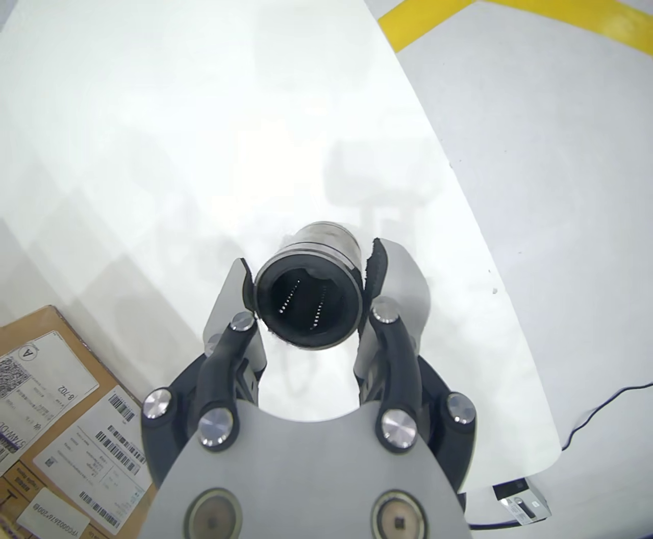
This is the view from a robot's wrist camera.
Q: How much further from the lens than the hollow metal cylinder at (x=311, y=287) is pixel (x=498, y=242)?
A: Pixel (x=498, y=242) sits 58.0cm further back.
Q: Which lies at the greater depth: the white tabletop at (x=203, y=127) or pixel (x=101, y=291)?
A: Pixel (x=101, y=291) is the more distant one.
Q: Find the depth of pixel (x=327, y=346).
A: Pixel (x=327, y=346) sits about 10.9cm away.
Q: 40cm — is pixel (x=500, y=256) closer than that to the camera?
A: no
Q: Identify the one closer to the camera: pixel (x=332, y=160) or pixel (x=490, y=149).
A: Should be pixel (x=332, y=160).
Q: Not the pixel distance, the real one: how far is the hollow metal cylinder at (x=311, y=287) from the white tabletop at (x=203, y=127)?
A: It comes to 12.6cm.
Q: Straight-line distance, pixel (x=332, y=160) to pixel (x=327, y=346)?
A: approx 10.8cm
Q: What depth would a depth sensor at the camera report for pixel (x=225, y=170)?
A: Around 16.2cm.
